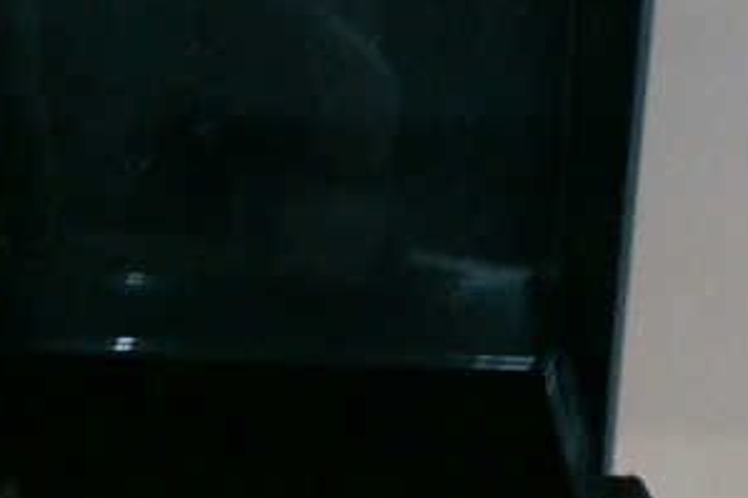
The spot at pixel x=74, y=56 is 0.0 cm above the table.
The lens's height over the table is 38.8 cm.
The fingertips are 25.6 cm off the table.
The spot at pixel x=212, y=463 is 7.4 cm above the table.
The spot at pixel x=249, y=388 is 2.4 cm above the table.
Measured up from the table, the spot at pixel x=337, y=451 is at 6.4 cm.
